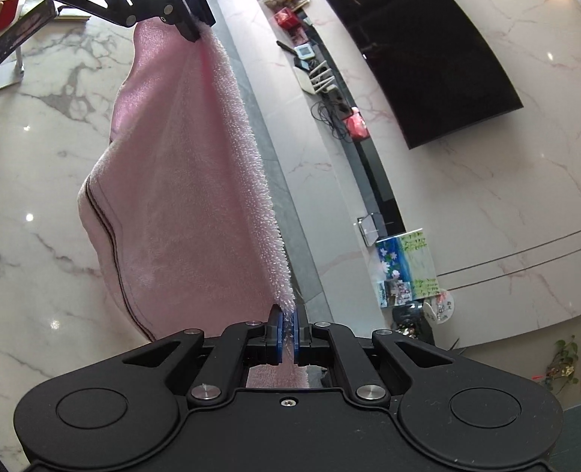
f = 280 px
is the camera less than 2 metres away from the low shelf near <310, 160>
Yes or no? Yes.
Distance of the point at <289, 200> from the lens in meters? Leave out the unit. 1.55
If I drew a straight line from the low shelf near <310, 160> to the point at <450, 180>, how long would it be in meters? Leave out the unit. 0.78
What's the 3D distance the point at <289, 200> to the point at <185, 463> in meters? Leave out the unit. 1.54
